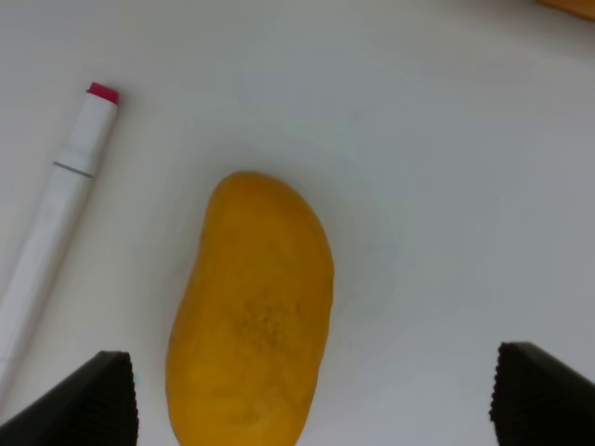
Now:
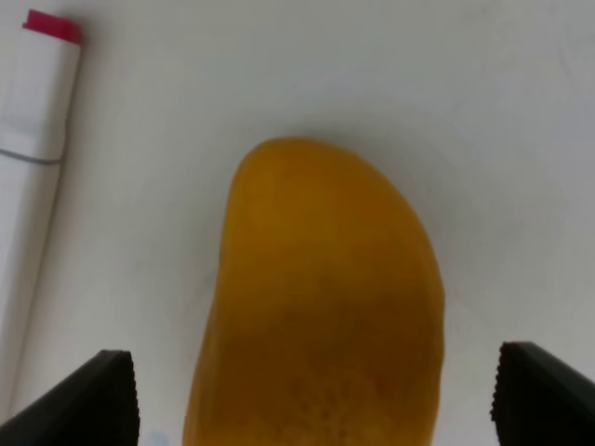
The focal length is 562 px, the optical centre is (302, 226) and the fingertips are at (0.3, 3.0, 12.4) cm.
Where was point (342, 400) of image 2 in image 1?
[276, 312]
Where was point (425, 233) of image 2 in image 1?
[324, 231]
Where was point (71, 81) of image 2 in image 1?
[110, 127]
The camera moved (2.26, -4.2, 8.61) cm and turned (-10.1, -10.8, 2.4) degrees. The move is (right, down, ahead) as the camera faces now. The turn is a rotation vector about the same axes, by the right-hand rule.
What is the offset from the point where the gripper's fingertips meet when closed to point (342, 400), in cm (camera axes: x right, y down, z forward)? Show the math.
In image 1: (276, 312)
Lens distortion: small
Corrected for the turn = (276, 312) rotated by (10.1, 10.8, -2.4) degrees = (384, 211)
Shift in y = 211 - 400 = -189 px
Pixels from centre = 211 - 226 = -15 px
Depth = (focal length · move down - pixels from centre · move ahead) / shift = (562 · (-4.2) - (-15) · 8.61) / (-189) = (-2360.4 - (-129.15)) / (-189) = -2231.25 / (-189) = 11.8 cm
Right of the camera = (x - centre x) · depth / focal length = (342 - 302) · 11.8 / 562 = 0.8 cm
Down from the camera = (y - centre y) · depth / focal length = (400 - 226) · 11.8 / 562 = 3.7 cm
Offset = (right, down, depth) - fingertips = (0.8, 3.7, 11.8) - (0.3, 3.0, 12.4) = (0.5, 0.7, -0.6) cm
Is that point where the fingertips would close? yes
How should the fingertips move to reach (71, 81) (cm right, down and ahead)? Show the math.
In image 1: (110, 127)
Lens distortion: small
Corrected for the turn = (110, 127) rotated by (10.1, 10.8, -2.4) degrees = (211, 34)
Shift in x = 211 - 71 = 140 px
Pixels from centre = 211 - 302 = -91 px
Depth = (focal length · move right - pixels from centre · move ahead) / shift = (562 · 2.26 - (-91) · 8.61) / 140 = (1270.12 - (-783.51)) / 140 = 2053.63 / 140 = 14.7 cm
Right of the camera = (x - centre x) · depth / focal length = (71 - 302) · 14.7 / 562 = -6.0 cm
Down from the camera = (y - centre y) · depth / focal length = (81 - 226) · 14.7 / 562 = -3.8 cm
Offset = (right, down, depth) - fingertips = (-6.0, -3.8, 14.7) - (0.3, 3.0, 12.4) = (-6.3, -6.8, 2.3) cm
Is that point where the fingertips would close? no
